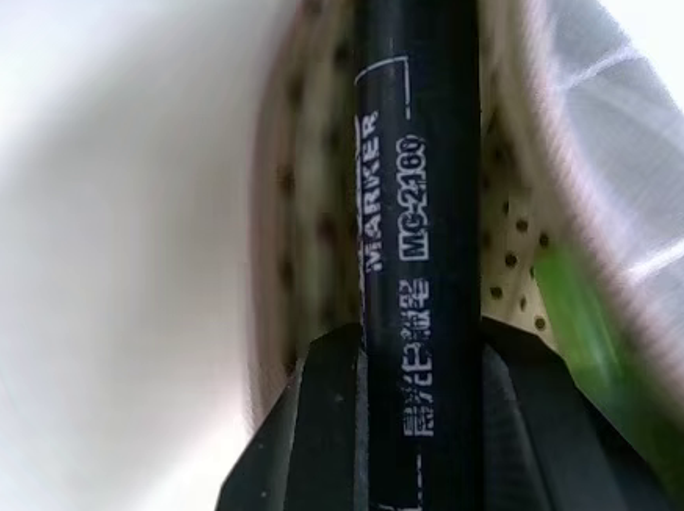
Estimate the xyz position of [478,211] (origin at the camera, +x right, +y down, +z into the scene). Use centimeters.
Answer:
(2.0, -0.6, 9.0)

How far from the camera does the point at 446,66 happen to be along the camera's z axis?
0.284 feet

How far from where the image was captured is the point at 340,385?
0.08 metres

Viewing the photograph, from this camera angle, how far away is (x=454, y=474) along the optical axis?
8.2 cm

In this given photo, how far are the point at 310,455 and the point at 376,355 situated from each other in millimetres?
24

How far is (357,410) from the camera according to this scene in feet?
0.24

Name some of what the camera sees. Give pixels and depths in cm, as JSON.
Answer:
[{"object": "red marker", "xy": [412, 227], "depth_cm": 8.5}]

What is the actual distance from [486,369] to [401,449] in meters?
0.02

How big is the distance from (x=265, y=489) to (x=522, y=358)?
3.7 centimetres

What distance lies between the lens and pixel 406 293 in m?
0.08

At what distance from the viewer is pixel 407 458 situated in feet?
0.27

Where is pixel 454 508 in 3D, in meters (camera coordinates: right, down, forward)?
(0.015, 0.034, 0.081)

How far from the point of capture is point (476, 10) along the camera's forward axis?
0.09 metres

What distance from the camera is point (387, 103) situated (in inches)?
3.40

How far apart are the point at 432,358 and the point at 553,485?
27 mm

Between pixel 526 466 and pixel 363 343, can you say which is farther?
pixel 363 343
